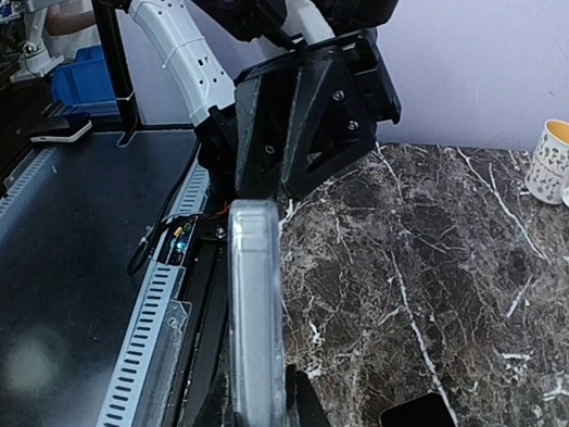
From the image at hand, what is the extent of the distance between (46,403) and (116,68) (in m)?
0.574

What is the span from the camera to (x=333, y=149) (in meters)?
0.209

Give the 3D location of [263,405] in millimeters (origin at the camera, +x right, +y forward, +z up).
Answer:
(-4, 73, -41)

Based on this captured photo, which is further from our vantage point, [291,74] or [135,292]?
[135,292]

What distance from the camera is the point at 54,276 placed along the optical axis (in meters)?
0.437

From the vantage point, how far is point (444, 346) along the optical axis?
14.53 inches

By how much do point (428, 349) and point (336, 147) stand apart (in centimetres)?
27.4

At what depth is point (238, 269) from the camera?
7.6 centimetres

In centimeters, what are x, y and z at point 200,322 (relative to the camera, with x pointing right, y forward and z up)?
(-9.4, 40.4, -12.4)

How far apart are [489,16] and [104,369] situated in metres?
0.778

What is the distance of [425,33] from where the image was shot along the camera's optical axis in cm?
56.1

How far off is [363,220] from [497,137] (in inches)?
16.40

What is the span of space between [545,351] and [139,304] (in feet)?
1.605

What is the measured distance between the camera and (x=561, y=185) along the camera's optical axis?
19.23 inches

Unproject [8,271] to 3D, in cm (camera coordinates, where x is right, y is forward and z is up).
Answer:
(-40.5, 43.9, -9.0)

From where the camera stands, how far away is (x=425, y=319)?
1.295 ft

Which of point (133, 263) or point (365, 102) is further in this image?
point (133, 263)

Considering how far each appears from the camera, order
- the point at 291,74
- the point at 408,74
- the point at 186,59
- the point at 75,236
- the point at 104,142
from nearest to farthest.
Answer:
the point at 291,74
the point at 186,59
the point at 75,236
the point at 408,74
the point at 104,142

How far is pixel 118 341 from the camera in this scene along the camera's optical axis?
37.5 centimetres

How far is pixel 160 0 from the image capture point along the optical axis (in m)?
0.396

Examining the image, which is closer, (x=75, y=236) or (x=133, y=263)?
(x=133, y=263)

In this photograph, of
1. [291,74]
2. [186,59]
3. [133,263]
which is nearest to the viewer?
[291,74]

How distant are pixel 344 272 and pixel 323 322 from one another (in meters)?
0.076
